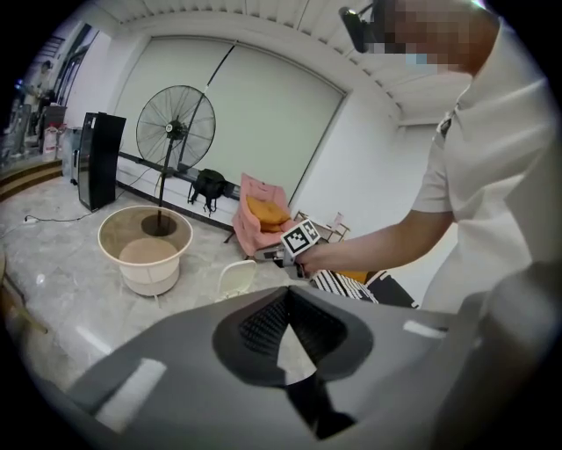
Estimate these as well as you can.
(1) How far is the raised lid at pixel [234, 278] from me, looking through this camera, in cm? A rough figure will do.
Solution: 58 centimetres or so.
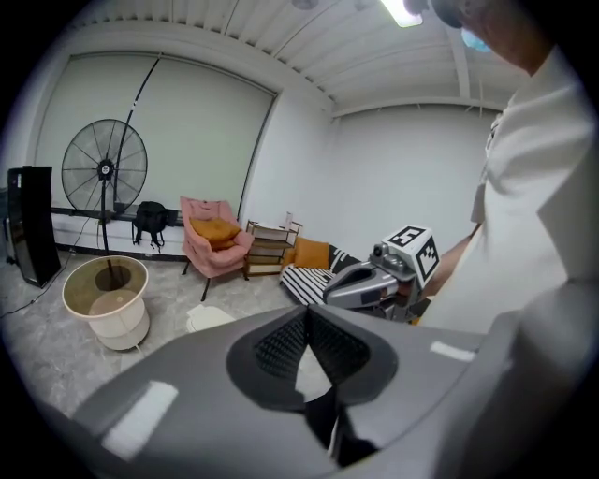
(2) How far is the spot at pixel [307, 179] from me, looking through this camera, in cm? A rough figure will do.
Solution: 216 centimetres or so.
